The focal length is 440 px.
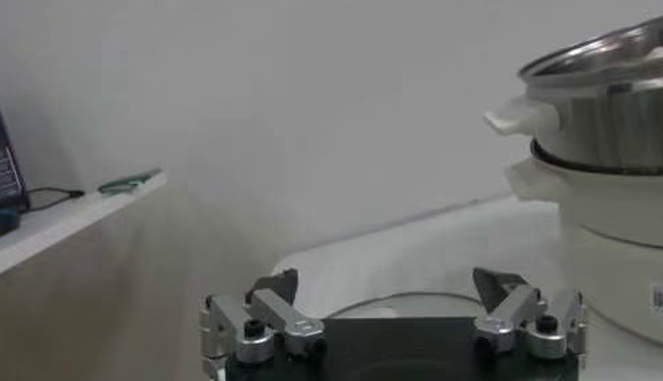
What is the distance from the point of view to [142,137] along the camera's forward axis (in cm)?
77.6

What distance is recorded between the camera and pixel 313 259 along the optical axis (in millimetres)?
710

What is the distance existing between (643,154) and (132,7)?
0.731 m

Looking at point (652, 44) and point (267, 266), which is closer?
point (652, 44)

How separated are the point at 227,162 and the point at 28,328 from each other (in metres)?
0.574

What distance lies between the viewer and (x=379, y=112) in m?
0.694

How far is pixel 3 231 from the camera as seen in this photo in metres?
0.536

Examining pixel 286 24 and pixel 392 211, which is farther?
pixel 392 211

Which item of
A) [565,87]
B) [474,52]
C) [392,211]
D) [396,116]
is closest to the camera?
[565,87]

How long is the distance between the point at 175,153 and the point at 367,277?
40.5 centimetres

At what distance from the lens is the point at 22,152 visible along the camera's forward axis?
82.3 centimetres

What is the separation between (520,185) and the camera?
1.219 feet

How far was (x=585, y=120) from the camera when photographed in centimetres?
29.3

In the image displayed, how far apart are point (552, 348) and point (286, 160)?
24.70 inches

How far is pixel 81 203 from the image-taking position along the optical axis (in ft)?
1.994

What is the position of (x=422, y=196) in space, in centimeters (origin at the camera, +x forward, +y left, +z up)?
(72.6, -15.1, -1.0)

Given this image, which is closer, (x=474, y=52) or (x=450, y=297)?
(x=450, y=297)

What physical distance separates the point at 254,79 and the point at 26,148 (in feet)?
1.460

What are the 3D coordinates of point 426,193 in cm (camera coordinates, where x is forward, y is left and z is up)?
(72.4, -15.8, -0.5)

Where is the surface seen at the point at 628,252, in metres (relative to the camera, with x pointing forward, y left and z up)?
(0.306, -0.217, -0.046)

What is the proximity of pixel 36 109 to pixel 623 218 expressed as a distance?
0.886 meters

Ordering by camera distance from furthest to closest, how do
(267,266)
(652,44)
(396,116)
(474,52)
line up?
(267,266) → (396,116) → (474,52) → (652,44)

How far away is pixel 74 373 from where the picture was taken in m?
0.964
